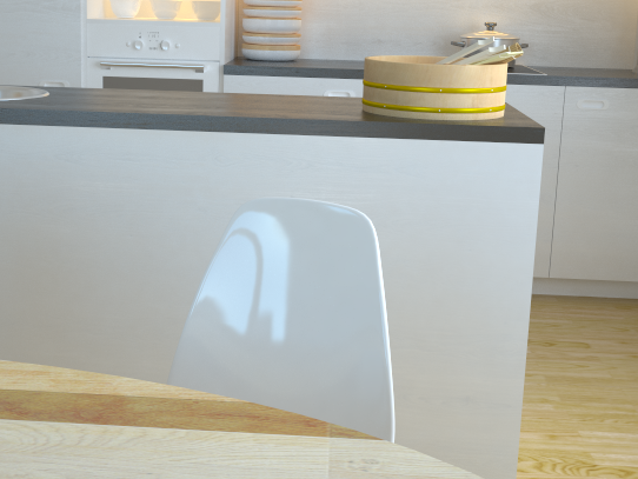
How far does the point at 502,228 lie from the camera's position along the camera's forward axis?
259cm

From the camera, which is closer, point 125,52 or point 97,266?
point 97,266

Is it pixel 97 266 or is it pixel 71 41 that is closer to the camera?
pixel 97 266

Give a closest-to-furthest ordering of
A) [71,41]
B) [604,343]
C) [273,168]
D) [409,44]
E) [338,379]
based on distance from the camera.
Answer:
1. [338,379]
2. [273,168]
3. [604,343]
4. [71,41]
5. [409,44]

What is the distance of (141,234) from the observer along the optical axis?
261 centimetres

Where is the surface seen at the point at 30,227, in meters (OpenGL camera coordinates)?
(-0.73, 0.03, -2.61)

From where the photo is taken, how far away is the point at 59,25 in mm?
4267

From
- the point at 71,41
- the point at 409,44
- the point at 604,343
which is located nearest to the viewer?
the point at 604,343

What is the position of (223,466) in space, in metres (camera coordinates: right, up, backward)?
(-0.11, -0.26, -1.18)

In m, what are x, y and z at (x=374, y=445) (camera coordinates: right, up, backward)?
(0.07, -0.24, -1.25)

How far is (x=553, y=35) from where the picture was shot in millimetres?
4820

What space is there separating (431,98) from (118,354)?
1.04 metres

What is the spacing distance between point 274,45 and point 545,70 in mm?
1196

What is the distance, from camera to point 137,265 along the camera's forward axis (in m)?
2.63

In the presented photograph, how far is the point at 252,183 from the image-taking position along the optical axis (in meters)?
2.58

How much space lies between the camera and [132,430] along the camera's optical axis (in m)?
1.26

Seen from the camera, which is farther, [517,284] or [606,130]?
[606,130]

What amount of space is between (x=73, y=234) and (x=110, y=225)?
0.32 ft

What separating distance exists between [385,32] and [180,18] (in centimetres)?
95

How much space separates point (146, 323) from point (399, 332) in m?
0.65

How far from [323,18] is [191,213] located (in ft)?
8.03

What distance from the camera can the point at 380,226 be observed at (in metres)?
2.60

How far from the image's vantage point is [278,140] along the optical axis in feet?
8.37
